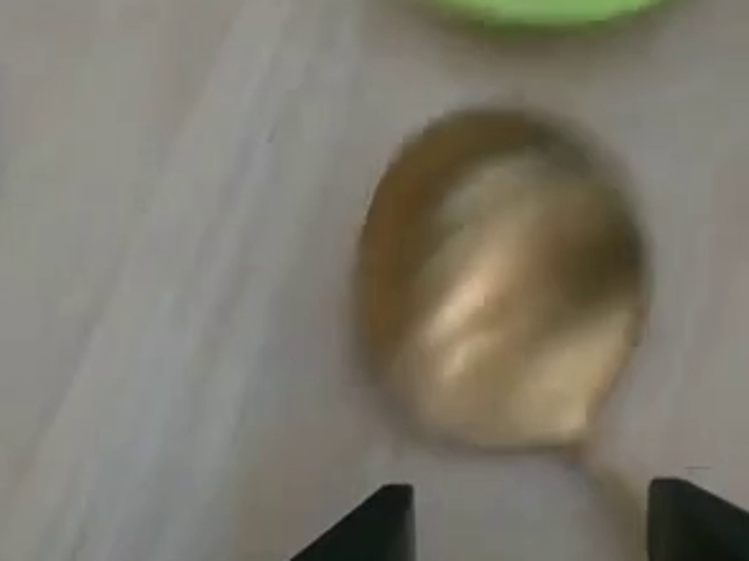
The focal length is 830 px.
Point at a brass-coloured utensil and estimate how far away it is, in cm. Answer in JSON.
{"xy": [503, 251], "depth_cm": 14.1}
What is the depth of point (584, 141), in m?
0.151
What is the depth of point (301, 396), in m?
0.135
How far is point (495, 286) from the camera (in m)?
0.139
